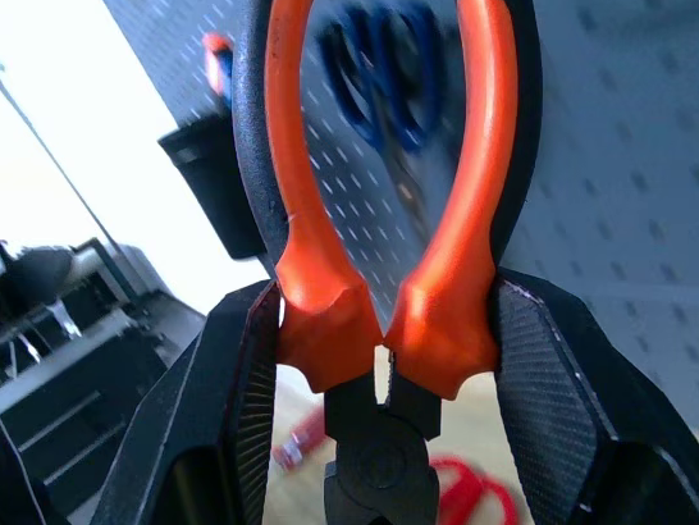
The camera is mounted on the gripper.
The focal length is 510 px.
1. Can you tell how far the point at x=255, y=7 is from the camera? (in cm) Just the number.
9.0
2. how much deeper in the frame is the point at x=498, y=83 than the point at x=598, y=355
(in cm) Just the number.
2.1
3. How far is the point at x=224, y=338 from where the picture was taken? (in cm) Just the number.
7.5
